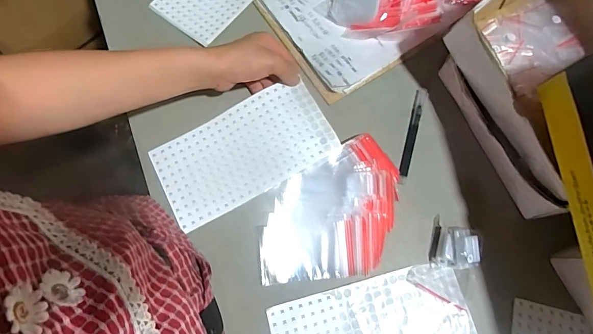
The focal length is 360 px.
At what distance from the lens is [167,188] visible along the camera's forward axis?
18.78 inches

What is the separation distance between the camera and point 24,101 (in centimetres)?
33.8

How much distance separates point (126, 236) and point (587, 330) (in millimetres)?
525

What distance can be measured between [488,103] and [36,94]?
1.558 feet

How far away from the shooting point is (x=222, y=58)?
1.385 feet

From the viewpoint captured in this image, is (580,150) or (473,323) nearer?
(580,150)

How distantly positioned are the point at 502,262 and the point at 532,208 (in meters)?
0.075

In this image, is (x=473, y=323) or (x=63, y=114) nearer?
(x=63, y=114)

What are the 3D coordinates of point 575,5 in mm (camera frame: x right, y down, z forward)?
(334, -193, 430)

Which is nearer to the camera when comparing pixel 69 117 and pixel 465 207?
pixel 69 117

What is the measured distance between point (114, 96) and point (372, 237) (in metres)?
0.335

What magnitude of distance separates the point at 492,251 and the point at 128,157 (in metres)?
1.245

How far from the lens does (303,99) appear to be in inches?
19.25

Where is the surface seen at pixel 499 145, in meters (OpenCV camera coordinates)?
(0.239, -0.025, 0.423)

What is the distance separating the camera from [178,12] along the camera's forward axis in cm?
54.9

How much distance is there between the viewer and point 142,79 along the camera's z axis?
39.7cm

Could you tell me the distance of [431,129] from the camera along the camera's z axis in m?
0.490

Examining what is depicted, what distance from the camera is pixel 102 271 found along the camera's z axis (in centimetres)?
24.6

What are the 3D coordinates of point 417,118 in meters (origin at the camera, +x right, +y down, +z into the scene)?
(0.166, -0.067, 0.492)

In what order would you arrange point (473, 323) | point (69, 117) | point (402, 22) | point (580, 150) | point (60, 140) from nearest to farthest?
point (580, 150) < point (69, 117) < point (473, 323) < point (402, 22) < point (60, 140)

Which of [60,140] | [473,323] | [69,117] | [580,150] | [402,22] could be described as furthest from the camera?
[60,140]

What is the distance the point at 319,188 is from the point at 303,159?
43 mm

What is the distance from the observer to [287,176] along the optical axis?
0.464 meters
